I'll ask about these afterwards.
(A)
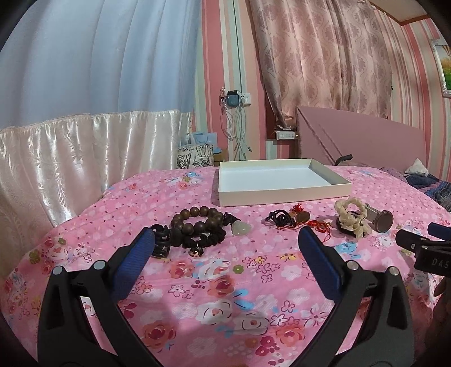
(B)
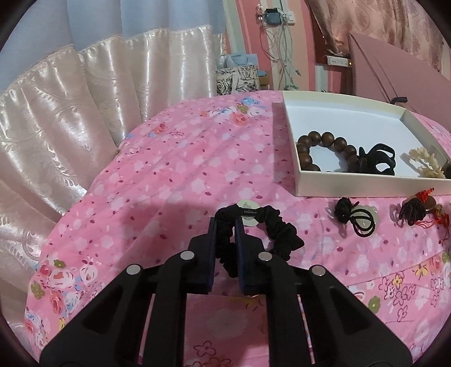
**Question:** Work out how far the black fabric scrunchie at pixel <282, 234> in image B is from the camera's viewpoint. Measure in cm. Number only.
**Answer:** 11

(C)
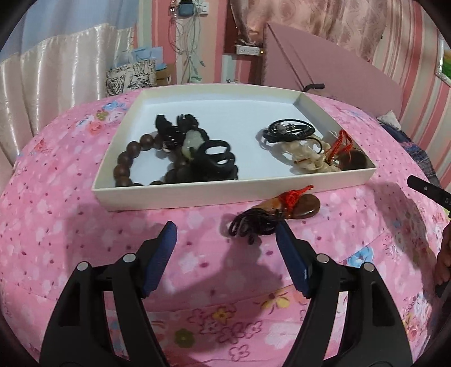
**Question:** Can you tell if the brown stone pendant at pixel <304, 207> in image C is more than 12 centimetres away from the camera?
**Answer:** Yep.

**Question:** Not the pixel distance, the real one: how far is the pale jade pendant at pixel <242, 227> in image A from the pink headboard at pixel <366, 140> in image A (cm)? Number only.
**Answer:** 146

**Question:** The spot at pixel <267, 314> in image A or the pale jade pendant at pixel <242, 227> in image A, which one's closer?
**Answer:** spot at pixel <267, 314> in image A

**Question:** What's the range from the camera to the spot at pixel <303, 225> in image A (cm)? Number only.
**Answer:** 27

